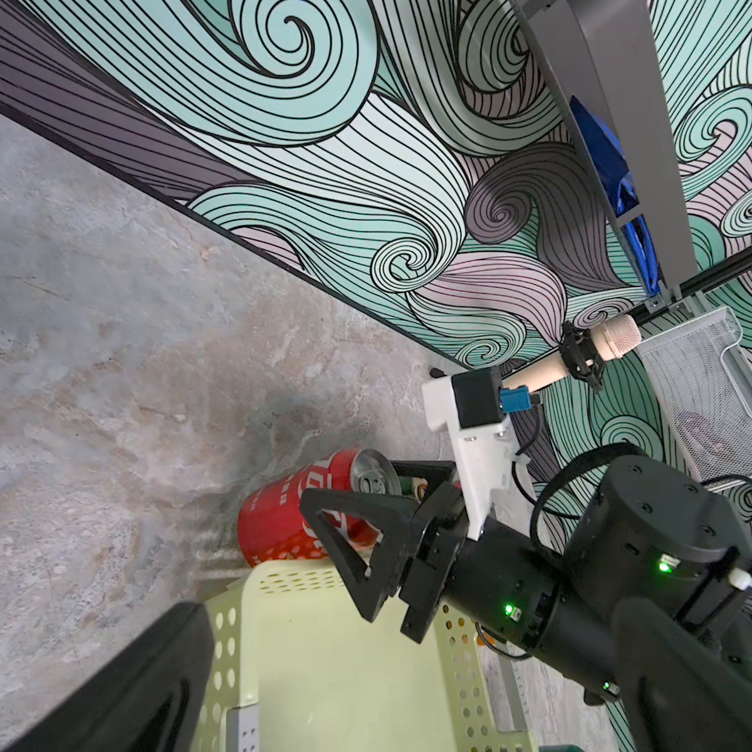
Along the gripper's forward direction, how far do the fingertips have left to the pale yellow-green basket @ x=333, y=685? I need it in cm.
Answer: 13.8 cm
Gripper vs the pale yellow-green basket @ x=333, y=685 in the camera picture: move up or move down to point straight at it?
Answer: down
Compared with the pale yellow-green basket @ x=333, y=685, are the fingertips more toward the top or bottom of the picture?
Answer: top
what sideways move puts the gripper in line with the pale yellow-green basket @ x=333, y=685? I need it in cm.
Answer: left 6.3 cm
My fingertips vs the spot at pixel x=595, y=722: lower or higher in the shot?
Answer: higher
